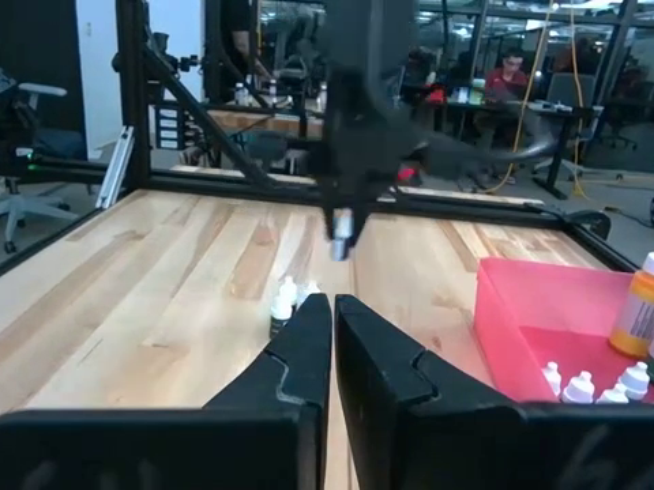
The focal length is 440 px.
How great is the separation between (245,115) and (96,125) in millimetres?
1682

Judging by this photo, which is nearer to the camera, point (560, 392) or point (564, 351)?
point (560, 392)

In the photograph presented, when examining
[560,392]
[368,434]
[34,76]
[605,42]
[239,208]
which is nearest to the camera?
[368,434]

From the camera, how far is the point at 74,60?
2.576 meters

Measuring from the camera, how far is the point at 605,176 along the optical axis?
4.079 metres

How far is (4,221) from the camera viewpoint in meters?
2.477

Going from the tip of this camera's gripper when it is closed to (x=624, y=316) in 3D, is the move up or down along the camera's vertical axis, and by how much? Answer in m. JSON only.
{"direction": "down", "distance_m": 0.048}

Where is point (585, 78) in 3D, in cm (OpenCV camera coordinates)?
(205.6, -133.4, 365.5)

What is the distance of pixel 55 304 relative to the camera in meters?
0.403

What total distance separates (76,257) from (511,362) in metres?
0.458

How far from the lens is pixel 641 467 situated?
0.038 metres

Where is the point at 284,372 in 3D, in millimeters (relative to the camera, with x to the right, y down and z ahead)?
(-7, 19, 67)

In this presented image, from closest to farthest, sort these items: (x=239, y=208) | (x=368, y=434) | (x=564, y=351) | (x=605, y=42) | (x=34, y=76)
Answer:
(x=368, y=434) < (x=564, y=351) < (x=239, y=208) < (x=34, y=76) < (x=605, y=42)

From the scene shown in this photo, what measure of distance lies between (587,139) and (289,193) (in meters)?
3.957

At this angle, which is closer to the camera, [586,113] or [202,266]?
[202,266]

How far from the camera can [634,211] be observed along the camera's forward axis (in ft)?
11.641

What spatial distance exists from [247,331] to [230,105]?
4.774 feet

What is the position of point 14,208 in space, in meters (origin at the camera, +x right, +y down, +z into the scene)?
(-1.712, -0.198, 2.304)

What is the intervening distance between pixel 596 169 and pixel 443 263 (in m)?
4.191

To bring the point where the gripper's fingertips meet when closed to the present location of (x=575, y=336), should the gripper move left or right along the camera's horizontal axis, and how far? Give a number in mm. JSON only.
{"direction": "right", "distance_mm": 241}

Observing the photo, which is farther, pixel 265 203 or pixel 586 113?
pixel 586 113

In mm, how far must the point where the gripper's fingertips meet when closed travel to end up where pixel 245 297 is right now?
360

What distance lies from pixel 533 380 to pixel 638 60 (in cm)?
451.5

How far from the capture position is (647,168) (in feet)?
13.313

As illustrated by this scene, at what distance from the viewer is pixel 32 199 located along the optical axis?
2.403 m

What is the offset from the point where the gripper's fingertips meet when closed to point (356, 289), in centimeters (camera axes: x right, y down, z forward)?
(2.8, 3.1, 38.9)

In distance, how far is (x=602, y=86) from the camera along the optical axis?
3.736 metres
